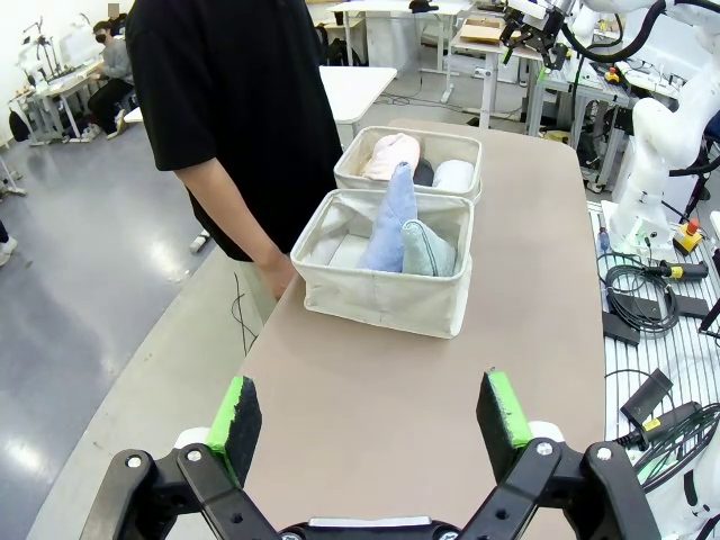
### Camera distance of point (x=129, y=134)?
3.53m.

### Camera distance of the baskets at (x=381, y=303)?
0.64m.

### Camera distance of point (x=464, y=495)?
0.48m.

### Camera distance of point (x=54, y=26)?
3.32m.

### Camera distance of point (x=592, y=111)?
2.43m.

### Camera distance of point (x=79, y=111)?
3.63m.

